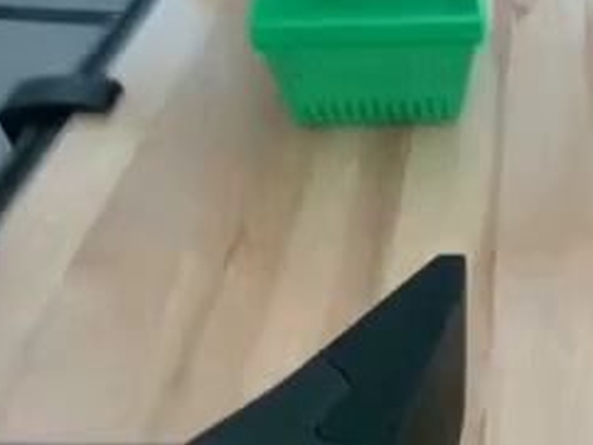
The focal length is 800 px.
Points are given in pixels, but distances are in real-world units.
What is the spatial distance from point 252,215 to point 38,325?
9.8 cm

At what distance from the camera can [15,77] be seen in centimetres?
207.8

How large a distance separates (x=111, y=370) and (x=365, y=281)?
0.104 meters

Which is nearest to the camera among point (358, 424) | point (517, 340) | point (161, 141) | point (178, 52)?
point (358, 424)

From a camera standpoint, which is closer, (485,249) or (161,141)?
(485,249)

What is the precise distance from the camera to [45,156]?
444 mm

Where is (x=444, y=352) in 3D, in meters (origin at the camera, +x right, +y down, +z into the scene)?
(0.015, 0.013, 0.081)

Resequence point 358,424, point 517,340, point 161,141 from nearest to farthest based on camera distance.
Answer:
point 358,424 → point 517,340 → point 161,141

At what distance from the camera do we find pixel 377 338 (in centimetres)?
7.9

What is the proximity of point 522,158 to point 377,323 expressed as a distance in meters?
0.324

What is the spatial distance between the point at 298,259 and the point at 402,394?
0.972 ft

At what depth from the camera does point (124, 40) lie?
51.3 cm

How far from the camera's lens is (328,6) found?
483 millimetres

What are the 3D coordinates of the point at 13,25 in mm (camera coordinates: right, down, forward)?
(-715, -519, 2259)

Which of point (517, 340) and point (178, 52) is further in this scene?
point (178, 52)

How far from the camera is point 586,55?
17.24 inches

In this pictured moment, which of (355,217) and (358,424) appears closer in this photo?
(358,424)

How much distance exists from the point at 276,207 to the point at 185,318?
0.069m

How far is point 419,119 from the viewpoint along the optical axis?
412 millimetres

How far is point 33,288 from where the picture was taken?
1.243 feet

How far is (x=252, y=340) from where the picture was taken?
0.338m

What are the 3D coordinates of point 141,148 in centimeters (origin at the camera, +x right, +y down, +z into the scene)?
(-7.6, -3.9, 43.5)
